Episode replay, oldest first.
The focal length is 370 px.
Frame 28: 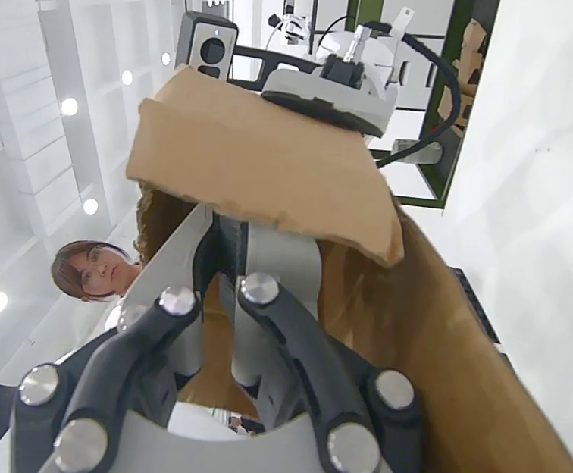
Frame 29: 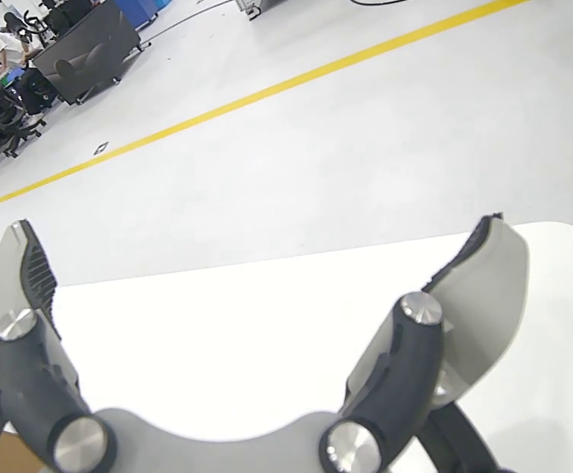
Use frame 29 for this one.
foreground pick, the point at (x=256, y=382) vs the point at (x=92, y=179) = point at (x=256, y=382)
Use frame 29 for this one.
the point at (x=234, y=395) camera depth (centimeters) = 30.9
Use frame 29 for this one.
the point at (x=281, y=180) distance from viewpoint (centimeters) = 137.7
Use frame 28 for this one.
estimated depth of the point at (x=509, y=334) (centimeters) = 50.2
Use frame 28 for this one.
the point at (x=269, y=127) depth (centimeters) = 12.3
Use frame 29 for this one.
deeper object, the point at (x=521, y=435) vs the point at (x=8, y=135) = point at (x=8, y=135)
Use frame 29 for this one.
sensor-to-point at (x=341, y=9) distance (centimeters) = 200.0
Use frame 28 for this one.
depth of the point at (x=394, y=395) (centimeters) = 7.5
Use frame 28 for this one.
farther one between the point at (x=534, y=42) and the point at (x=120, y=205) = point at (x=120, y=205)
